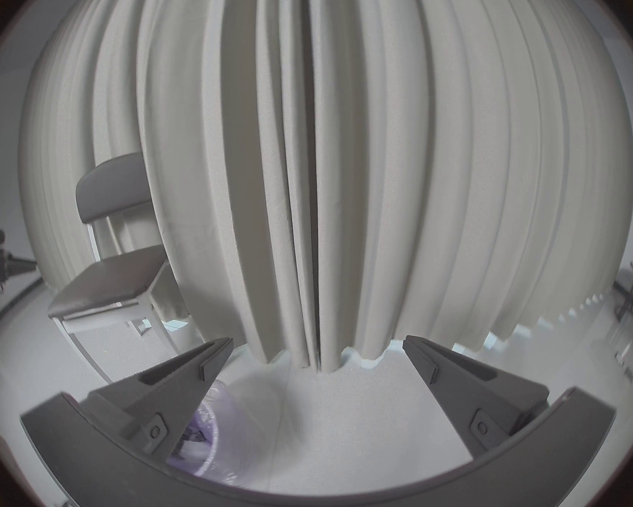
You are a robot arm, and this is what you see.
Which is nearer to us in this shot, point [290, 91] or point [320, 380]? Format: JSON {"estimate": "point [290, 91]"}
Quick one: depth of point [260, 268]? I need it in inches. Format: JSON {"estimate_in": 19.5}
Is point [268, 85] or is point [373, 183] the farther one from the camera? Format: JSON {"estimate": "point [373, 183]"}
